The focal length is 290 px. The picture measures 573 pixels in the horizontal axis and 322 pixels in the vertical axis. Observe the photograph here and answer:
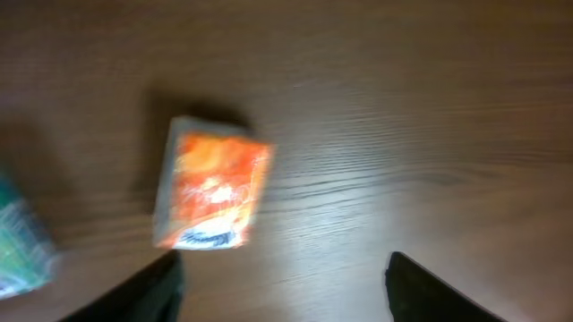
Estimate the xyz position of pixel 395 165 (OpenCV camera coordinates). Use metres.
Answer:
(0.091, 0.005, 0.236)

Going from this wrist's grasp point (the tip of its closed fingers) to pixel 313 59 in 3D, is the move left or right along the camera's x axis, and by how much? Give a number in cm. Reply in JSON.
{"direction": "right", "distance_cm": 1.9}

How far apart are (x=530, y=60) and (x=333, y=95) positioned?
180mm

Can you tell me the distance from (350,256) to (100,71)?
0.233 metres

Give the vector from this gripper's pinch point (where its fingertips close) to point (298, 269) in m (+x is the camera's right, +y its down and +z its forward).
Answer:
(0.013, 0.059, 0.153)

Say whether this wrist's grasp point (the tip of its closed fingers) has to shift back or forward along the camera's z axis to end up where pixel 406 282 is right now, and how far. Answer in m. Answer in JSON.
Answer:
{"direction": "back", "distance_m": 0.018}

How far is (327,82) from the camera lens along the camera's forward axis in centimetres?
19.1

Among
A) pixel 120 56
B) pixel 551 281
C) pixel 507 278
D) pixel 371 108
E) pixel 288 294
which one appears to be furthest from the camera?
pixel 551 281

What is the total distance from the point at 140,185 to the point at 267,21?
0.125 m

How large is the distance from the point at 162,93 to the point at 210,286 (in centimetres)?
15.1

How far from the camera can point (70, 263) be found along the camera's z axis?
0.185m

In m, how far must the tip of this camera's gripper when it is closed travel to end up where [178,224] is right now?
0.088

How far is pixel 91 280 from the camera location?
7.64 inches

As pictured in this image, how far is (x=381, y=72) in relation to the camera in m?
0.200

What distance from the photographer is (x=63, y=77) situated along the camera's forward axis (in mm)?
147

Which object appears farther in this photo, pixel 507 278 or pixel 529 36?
pixel 507 278

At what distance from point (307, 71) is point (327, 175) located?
0.079m

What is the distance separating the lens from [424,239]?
28.4 cm

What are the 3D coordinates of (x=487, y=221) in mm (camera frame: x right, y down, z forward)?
(215, 65, 304)

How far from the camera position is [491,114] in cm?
24.8

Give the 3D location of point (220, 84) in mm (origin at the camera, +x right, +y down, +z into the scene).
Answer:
(-37, -45, 172)

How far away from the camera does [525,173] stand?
0.963ft

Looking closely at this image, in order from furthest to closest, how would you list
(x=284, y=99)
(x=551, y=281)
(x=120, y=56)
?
(x=551, y=281)
(x=284, y=99)
(x=120, y=56)

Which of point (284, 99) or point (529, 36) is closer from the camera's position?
point (284, 99)

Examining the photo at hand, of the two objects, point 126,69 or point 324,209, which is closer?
point 126,69

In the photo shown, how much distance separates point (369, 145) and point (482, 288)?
0.924 ft

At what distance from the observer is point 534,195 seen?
313 millimetres
